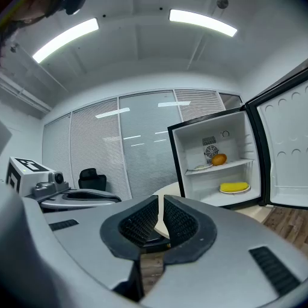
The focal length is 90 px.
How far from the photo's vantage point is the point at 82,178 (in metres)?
1.244

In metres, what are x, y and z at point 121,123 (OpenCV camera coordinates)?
(-0.557, -0.528, 1.482)

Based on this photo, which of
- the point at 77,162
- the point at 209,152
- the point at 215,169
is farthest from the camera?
the point at 77,162

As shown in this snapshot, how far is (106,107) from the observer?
150.3 centimetres

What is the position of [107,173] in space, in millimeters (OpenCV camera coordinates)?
(-764, 319, 1400)

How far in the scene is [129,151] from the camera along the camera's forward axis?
4.702 ft

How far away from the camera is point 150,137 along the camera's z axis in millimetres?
1455

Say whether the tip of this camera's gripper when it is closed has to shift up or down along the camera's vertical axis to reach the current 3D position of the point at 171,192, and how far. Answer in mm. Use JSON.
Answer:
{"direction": "down", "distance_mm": 308}

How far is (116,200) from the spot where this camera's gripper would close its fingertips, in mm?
53

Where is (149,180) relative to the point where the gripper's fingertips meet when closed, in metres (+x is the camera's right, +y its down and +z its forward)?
(-0.074, 0.366, 1.280)

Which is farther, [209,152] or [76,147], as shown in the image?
[76,147]

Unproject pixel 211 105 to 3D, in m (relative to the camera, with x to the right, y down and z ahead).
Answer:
(1.191, -1.021, 1.554)

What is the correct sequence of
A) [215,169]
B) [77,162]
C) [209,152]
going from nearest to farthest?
[215,169] < [209,152] < [77,162]

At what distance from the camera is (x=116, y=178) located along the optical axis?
1.392 metres

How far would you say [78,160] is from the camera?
1.406m

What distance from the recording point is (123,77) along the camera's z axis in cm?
155.2

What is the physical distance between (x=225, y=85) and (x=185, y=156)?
254.3cm

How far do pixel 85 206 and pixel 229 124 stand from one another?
0.667 m

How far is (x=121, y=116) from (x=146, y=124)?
47.4 centimetres

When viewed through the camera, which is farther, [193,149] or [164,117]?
[164,117]

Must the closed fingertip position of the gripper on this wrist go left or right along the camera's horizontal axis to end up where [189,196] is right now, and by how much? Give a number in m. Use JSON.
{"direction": "right", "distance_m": 0.179}

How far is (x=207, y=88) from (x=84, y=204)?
2.442 meters

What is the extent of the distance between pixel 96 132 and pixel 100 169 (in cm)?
64.4

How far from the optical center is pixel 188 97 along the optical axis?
155.1cm

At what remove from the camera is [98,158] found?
142.1 centimetres

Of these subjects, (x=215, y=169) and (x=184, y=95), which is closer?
(x=215, y=169)

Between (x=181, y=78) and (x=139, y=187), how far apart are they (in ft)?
7.564
